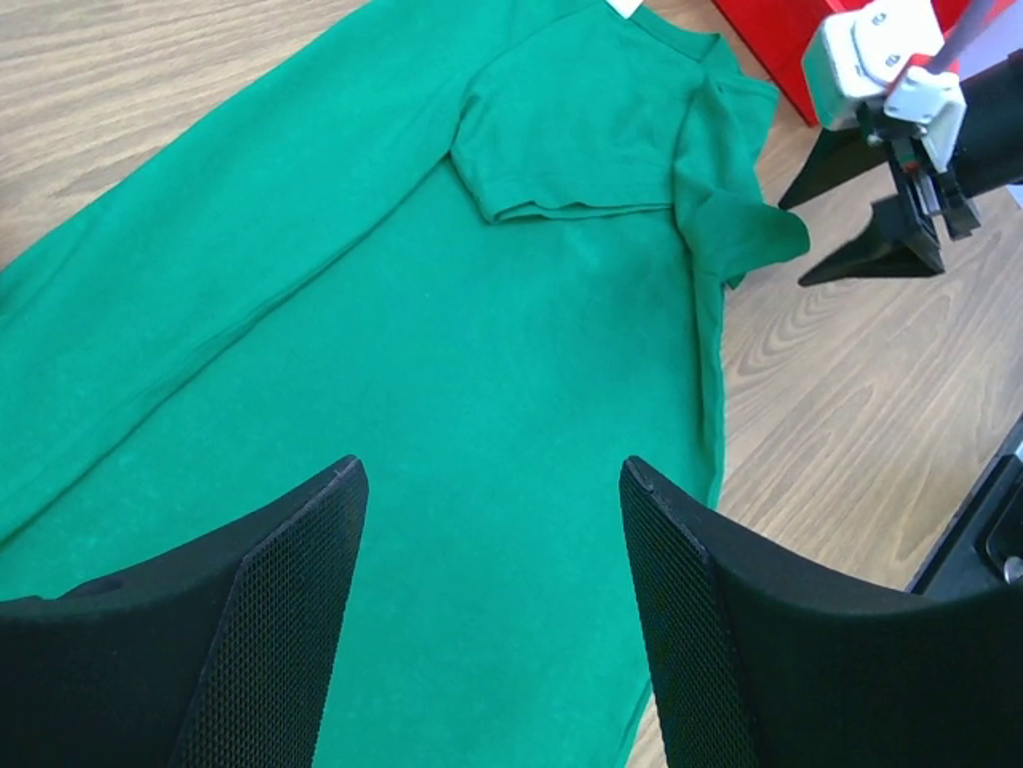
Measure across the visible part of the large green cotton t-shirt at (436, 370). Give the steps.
Real size ≈ 37.6 cm
Edge pixels: (50, 234), (721, 471)
Size in pixels = √((721 − 50)² + (471 − 234)²) = 712 px
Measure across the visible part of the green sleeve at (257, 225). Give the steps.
Real size ≈ 10.2 cm
Edge pixels: (182, 136), (306, 282)
Size in pixels = √((306 − 182)² + (282 − 136)²) = 192 px
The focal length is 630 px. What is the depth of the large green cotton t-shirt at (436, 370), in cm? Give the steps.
Distance = focal length × real size ÷ size in pixels = 630 × 37.6 ÷ 712 = 33.3 cm
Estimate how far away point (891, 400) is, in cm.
47.5
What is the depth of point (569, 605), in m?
0.33
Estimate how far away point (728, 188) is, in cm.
44.6
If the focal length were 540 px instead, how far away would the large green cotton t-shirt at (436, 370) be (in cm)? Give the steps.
Distance = focal length × real size ÷ size in pixels = 540 × 37.6 ÷ 712 = 28.5 cm
